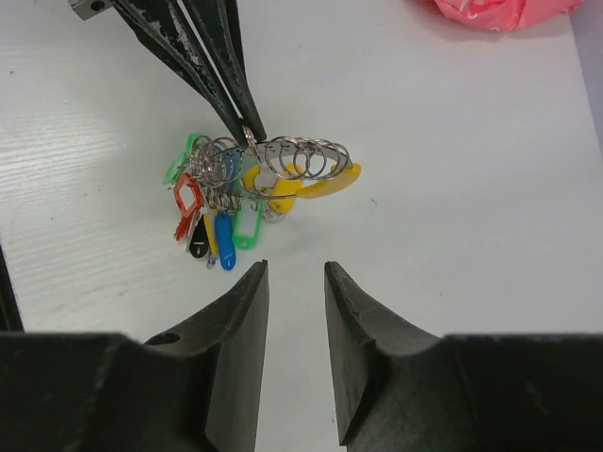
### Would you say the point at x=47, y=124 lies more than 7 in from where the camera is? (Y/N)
Y

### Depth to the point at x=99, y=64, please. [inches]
It's about 11.2 in away.

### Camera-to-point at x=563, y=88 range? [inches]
19.5 in from the camera.

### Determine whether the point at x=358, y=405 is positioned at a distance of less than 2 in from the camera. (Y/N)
N

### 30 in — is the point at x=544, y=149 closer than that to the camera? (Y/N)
Y

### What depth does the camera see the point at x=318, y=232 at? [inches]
I'd estimate 13.5 in.

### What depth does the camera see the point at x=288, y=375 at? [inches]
About 12.7 in.

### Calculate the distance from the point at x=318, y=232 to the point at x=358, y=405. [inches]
Looks like 10.9 in.

